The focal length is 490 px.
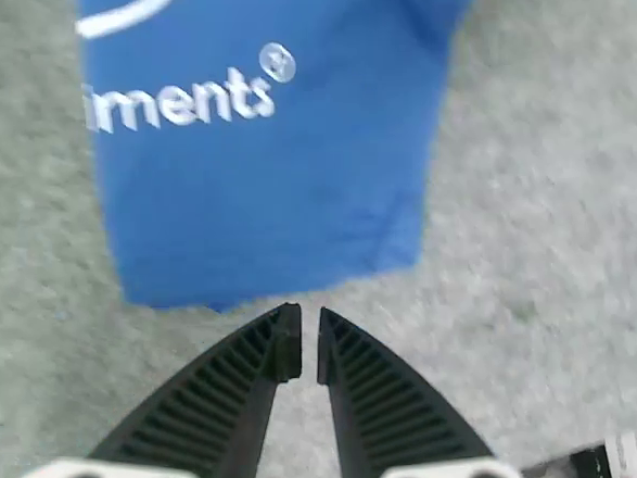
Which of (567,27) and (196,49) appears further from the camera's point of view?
(567,27)

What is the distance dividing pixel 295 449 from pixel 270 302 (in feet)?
0.292

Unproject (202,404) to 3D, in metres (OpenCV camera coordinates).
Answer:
(-0.022, 0.031, 0.093)

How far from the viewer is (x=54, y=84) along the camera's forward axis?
21.0cm

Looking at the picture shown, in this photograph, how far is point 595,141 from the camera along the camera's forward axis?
23.2cm

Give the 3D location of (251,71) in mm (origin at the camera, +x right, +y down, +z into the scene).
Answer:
(-26, -66, 194)

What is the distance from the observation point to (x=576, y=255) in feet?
0.820

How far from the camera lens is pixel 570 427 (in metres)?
0.282

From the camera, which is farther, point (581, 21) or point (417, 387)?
point (581, 21)

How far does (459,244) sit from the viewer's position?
0.244 m

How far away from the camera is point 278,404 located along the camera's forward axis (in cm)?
26.3

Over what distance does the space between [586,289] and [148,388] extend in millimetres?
235

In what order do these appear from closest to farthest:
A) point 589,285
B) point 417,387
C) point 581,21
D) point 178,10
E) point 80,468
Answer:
point 80,468
point 417,387
point 178,10
point 581,21
point 589,285

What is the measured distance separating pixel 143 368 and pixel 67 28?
15.9 centimetres

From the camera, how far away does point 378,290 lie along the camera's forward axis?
24.8 cm

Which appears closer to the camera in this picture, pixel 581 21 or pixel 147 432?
pixel 147 432

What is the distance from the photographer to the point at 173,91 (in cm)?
19.3

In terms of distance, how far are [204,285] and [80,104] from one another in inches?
3.65

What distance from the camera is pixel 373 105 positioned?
0.667 feet

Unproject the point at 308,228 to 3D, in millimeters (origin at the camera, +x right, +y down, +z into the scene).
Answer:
(-4, -4, 213)

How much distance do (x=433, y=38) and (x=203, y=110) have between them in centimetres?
9.7

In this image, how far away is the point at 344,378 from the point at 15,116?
0.626 ft

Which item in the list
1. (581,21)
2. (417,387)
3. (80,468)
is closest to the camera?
(80,468)
